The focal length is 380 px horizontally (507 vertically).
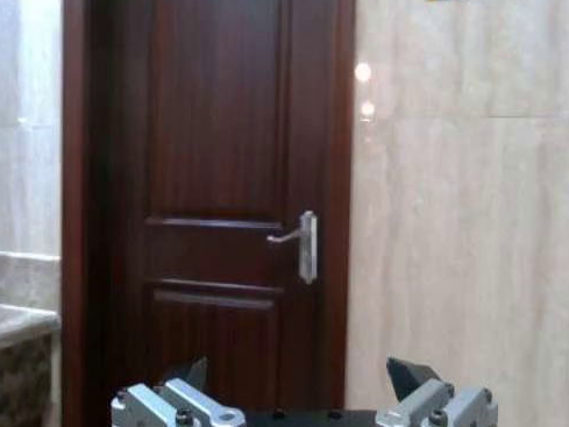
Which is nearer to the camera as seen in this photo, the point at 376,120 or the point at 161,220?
the point at 376,120

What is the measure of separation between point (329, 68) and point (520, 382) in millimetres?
702

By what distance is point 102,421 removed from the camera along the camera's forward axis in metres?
1.119

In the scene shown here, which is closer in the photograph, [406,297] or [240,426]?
[240,426]

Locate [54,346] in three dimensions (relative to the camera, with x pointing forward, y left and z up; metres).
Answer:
(1.062, 0.663, -0.286)

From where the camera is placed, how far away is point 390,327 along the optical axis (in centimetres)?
89.8

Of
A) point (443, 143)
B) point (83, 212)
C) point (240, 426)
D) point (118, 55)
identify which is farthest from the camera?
point (118, 55)

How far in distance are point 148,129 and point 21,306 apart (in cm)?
53.8

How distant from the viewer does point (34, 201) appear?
3.634 ft

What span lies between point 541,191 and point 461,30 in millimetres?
325

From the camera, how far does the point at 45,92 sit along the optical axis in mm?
1120

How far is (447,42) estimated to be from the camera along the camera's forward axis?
2.963ft

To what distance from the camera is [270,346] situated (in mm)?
1058

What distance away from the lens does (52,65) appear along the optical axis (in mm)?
1119

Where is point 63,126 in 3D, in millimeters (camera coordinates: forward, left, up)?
(1063, 620, 183)

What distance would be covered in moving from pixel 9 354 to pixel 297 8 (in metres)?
1.009

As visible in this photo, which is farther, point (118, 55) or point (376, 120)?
point (118, 55)

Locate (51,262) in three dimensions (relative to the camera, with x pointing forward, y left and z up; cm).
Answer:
(107.1, 66.9, -10.5)

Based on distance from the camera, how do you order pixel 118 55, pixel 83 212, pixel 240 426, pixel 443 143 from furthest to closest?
1. pixel 118 55
2. pixel 83 212
3. pixel 443 143
4. pixel 240 426

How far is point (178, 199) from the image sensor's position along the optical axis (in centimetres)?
112.2

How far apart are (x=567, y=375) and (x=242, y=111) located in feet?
3.014

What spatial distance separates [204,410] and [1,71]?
136.9cm

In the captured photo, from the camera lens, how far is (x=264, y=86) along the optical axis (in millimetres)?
1078
